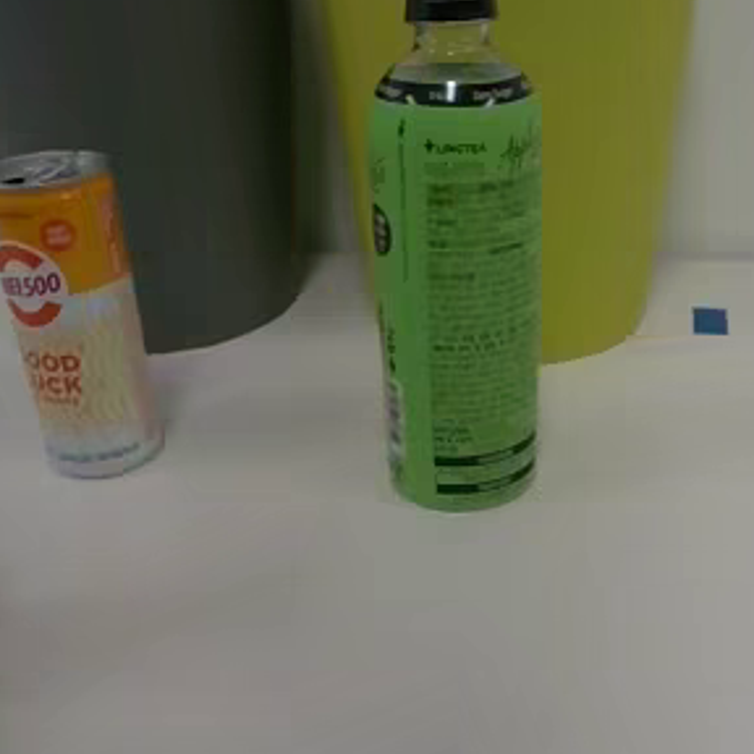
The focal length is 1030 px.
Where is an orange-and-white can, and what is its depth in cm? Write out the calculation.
Position in the image: (69, 315)
Edges: (40, 154), (104, 477)
Span in the image = √((104 - 40)² + (477 - 154)²) = 329 px
True span ≈ 14.0 cm
Distance = focal length × true span / span in the image = 1030 × 14.0 / 329 = 43.8 cm
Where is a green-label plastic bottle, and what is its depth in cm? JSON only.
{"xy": [456, 270], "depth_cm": 37.0}
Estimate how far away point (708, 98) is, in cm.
62.2
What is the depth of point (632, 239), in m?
0.533
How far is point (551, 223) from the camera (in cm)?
49.7
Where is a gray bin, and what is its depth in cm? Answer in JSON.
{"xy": [124, 100], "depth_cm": 49.6}
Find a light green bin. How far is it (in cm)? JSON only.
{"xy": [574, 82], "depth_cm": 45.9}
